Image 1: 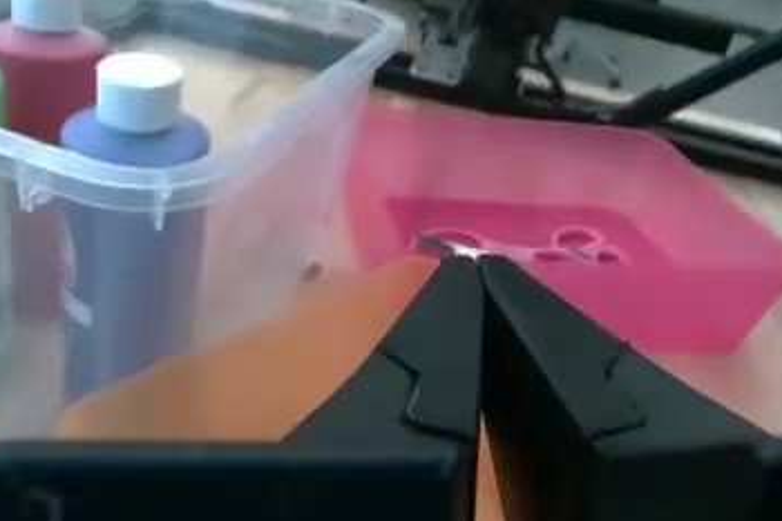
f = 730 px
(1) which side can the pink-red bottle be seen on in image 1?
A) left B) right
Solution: A
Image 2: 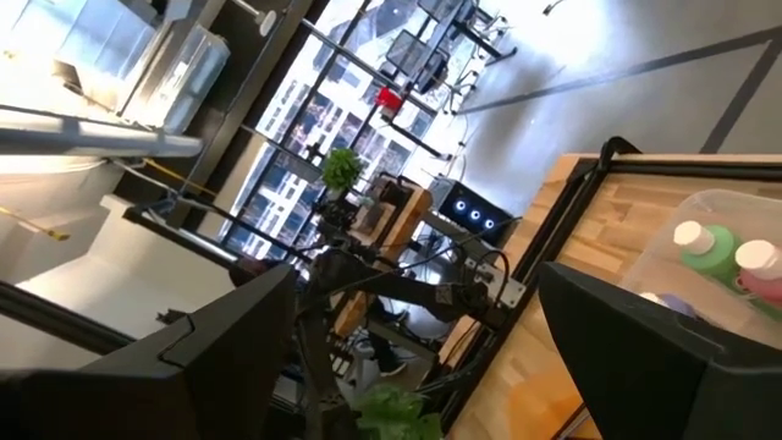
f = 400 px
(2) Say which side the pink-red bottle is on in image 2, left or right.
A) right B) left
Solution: A
